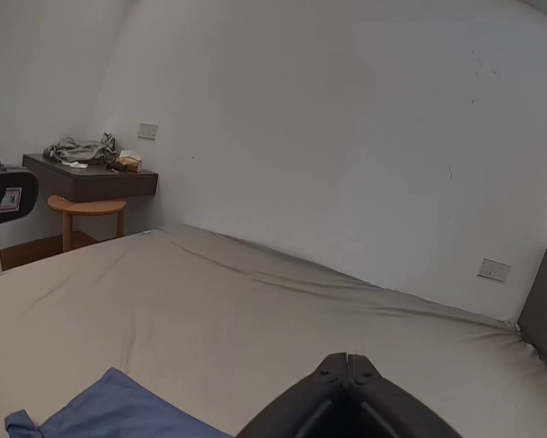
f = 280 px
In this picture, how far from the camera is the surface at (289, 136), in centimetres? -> About 137.1 cm.
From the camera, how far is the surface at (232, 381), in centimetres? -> It's roughly 54.6 cm from the lens.
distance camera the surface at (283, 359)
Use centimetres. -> I'd estimate 65.4 cm.
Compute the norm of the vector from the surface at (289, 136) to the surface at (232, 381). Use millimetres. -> roughly 1141 mm
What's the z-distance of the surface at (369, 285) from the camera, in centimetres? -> Maybe 126.1 cm.
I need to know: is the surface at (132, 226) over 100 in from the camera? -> no
